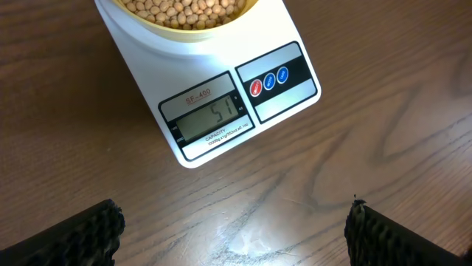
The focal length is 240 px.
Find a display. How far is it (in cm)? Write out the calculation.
Location: (203, 120)
Opposite edges: (180, 132), (234, 105)
Apparent span = sqrt((234 - 180)**2 + (132 - 105)**2) = 60 px
True span ~ 5.1 cm
Depth = focal length * true span / apparent span = 240 * 5.1 / 60 = 20.4 cm
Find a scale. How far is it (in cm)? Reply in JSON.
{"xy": [225, 84], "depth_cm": 20.7}
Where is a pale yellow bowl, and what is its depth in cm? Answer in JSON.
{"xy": [179, 35], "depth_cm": 16.7}
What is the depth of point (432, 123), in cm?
28.0
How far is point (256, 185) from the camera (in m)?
0.229
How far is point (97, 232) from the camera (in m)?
0.082
